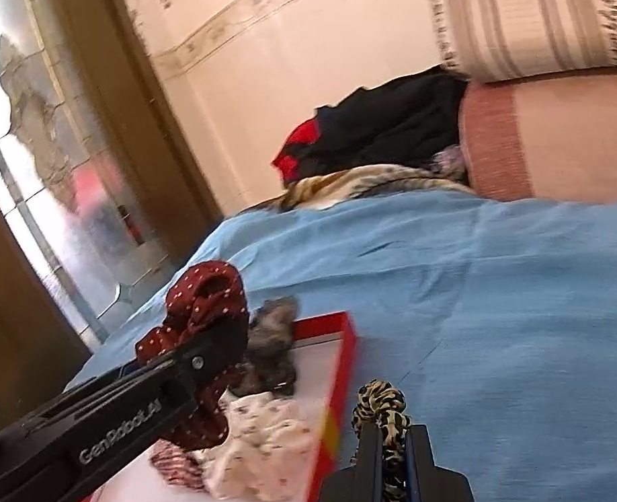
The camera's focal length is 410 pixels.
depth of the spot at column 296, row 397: 0.331 meters
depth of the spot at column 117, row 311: 1.042 meters
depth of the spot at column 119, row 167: 1.080 meters
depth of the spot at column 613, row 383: 0.208 meters
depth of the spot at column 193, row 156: 1.246 meters
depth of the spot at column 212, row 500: 0.262 meters
